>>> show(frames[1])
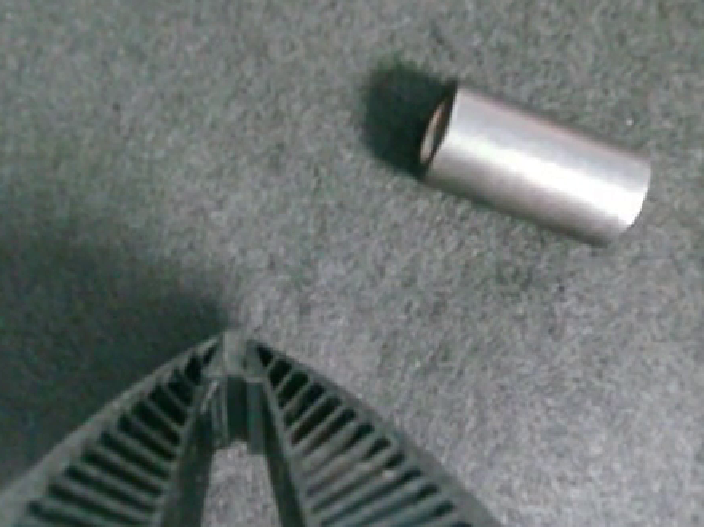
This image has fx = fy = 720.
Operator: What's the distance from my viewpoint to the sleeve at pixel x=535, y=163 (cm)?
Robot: Approx. 11.9 cm
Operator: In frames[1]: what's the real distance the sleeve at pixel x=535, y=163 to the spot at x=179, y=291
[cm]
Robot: Approx. 6.3 cm
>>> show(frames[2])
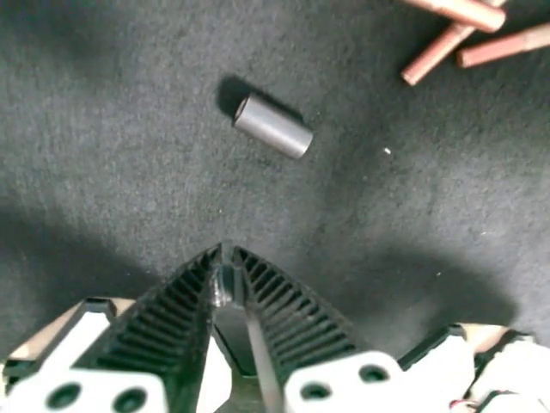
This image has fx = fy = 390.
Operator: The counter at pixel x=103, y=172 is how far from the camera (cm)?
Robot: Approx. 19.0 cm
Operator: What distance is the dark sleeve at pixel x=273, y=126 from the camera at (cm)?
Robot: Approx. 17.5 cm
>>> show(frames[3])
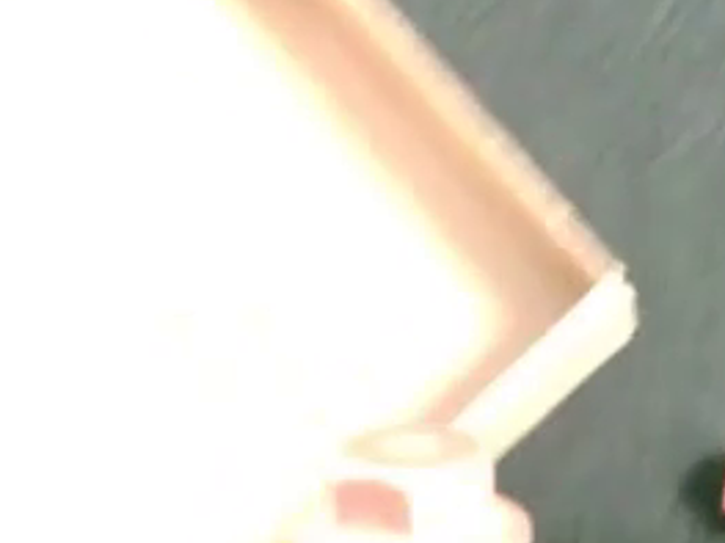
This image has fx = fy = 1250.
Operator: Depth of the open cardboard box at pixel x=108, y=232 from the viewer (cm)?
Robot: Approx. 33.0 cm
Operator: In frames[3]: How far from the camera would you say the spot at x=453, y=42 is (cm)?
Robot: Approx. 32.0 cm
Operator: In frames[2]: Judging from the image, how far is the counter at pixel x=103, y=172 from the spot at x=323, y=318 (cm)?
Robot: Approx. 14.0 cm
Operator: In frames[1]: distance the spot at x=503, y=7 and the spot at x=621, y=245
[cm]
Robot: Approx. 4.7 cm
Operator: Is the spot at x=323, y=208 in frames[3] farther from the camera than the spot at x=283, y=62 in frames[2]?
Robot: Yes
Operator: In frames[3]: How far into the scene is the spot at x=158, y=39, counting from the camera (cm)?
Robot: Approx. 34.1 cm
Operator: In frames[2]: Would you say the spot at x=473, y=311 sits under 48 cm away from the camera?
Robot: Yes
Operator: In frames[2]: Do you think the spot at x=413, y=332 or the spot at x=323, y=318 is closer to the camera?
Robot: The spot at x=323, y=318
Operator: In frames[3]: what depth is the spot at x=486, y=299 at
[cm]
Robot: Approx. 29.7 cm
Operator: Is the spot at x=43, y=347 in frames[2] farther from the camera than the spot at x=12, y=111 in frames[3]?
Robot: No
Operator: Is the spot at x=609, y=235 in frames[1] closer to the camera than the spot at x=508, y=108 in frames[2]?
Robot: Yes
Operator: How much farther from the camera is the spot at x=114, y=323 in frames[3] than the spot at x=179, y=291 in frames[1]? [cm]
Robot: 19.8 cm
